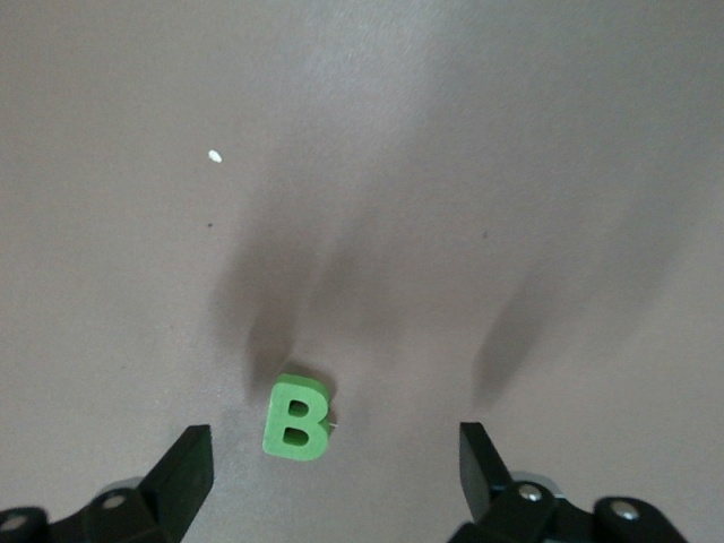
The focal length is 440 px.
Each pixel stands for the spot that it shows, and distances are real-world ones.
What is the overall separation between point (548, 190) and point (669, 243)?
49 mm

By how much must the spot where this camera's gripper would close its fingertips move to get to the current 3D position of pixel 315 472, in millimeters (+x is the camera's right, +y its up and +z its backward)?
(-10, -22, -16)

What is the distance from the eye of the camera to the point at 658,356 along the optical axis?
0.17 meters

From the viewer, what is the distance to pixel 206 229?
16.2 centimetres

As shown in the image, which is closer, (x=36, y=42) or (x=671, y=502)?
(x=36, y=42)

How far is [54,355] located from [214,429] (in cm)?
7.0

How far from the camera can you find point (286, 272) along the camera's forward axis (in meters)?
0.16

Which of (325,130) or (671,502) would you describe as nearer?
(325,130)

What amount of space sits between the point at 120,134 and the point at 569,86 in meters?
0.16

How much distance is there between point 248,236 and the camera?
162mm

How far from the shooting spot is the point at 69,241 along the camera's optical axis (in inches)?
6.50

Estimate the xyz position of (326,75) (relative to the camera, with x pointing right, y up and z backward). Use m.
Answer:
(-0.013, 0.069, -0.151)

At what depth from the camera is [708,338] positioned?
0.16 m

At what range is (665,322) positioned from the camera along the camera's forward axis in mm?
163

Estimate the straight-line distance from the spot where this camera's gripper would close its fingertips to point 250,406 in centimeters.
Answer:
3.7

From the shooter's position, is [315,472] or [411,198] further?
[315,472]

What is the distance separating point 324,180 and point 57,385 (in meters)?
0.14

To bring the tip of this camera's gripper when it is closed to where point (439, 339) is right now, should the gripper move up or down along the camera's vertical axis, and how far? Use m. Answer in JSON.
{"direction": "up", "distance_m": 0.034}

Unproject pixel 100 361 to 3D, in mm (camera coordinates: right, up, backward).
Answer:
(-106, -35, -174)

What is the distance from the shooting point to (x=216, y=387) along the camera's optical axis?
174 mm

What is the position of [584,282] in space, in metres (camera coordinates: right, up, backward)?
(0.081, -0.003, -0.161)

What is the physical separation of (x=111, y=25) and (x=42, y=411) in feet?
0.50

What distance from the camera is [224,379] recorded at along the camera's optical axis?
17.4 cm

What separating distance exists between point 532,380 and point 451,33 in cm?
13.0

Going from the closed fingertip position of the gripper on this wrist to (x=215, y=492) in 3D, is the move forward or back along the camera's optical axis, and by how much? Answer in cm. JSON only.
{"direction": "forward", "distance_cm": 2.0}
